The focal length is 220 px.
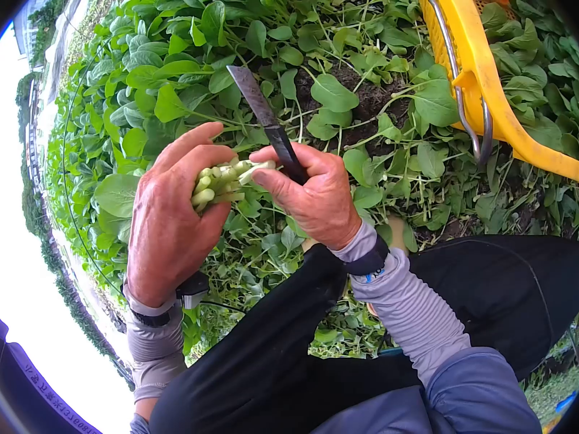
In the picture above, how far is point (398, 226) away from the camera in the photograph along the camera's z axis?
454 mm

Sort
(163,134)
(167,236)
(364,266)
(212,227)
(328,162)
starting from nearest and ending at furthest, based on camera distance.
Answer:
(167,236) → (212,227) → (328,162) → (364,266) → (163,134)

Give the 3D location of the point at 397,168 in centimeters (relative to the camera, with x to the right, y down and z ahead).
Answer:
(19.8, -8.9, 36.5)

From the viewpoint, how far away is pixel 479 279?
262 mm

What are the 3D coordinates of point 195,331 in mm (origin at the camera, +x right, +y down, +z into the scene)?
(-323, 397, 642)

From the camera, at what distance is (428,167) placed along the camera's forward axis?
338mm

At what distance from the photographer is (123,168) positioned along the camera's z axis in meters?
0.36

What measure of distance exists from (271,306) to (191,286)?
0.11 meters

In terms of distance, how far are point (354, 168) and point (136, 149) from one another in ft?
1.27

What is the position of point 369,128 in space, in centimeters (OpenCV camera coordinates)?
(14.8, -16.4, 36.8)

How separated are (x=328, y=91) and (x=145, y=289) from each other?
34.3 centimetres

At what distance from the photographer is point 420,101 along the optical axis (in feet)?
0.78

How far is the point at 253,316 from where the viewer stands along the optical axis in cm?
25.8

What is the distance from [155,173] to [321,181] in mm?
154

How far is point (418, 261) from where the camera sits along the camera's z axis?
1.215 ft

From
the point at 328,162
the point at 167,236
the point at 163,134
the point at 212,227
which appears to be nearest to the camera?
the point at 167,236

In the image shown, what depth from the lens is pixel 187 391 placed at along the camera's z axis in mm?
151

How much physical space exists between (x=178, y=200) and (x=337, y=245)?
167mm

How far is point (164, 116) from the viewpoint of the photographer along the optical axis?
0.28 meters

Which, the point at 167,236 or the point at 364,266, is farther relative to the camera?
the point at 364,266

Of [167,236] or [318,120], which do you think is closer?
[167,236]

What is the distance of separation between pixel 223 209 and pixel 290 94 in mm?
283
